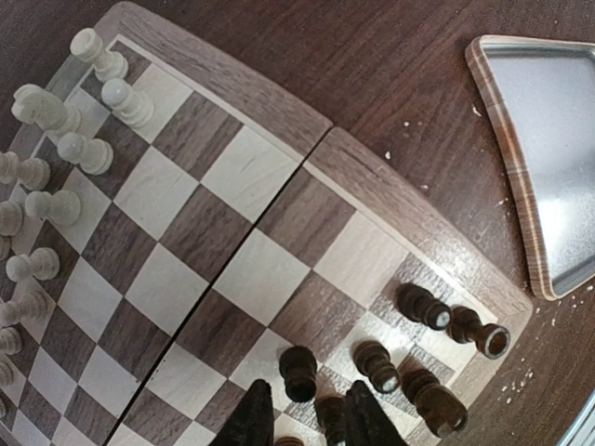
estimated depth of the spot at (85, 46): 3.5 inches
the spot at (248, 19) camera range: 5.9 inches
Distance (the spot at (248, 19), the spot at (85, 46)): 3.7 inches
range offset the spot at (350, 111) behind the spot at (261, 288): 1.1 inches
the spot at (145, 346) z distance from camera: 4.8 inches
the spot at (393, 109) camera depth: 6.1 inches
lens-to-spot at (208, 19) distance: 5.8 inches
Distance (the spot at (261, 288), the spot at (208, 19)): 6.0 inches
